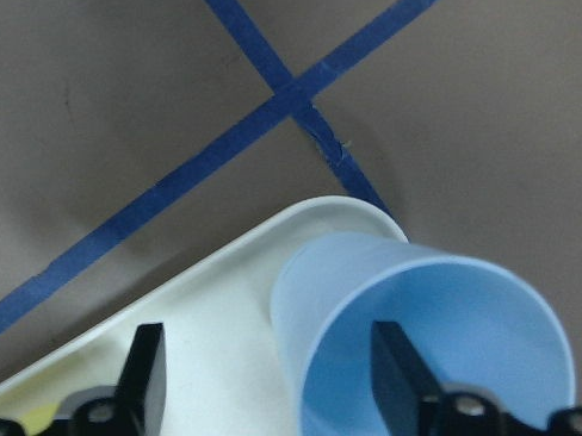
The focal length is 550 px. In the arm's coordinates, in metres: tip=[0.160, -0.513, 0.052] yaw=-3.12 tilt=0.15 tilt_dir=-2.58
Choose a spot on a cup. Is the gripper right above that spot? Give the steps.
Cup: at (476, 322)
Going straight down, the gripper lands at: (237, 292)
Offset right in the picture ≈ 0.073 m
Offset up in the picture ≈ -0.001 m
Picture right, in the arm's axes = (cos(yaw), sin(yaw)) = (cos(-3.12), sin(-3.12)) = (-1.000, -0.022)
Picture up, in the arm's axes = (-sin(yaw), cos(yaw)) = (0.022, -1.000)
Move = offset right * picture right + offset up * picture up = 0.073 * (-1.000, -0.022) + (-0.001) * (0.022, -1.000) = (-0.073, -0.001) m
Target = tip + move = (0.160, -0.513) + (-0.073, -0.001) = (0.087, -0.514) m
Distance to move = sqrt((-0.073)^2 + (-0.001)^2) = 0.073 m
Lined up (within 0.02 m)? 0.073 >= 0.02, so no
